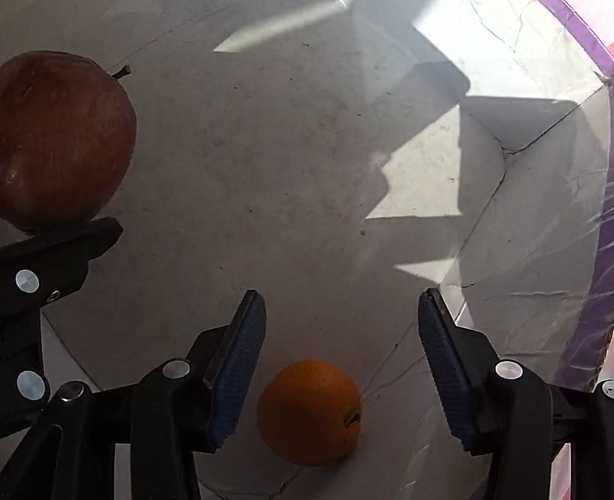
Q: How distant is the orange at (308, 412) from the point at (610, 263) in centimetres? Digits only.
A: 12.1
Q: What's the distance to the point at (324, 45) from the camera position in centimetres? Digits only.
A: 23.1
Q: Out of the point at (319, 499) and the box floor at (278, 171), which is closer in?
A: point at (319, 499)
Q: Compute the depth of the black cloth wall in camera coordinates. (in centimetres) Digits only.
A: No black cloth wall in view.
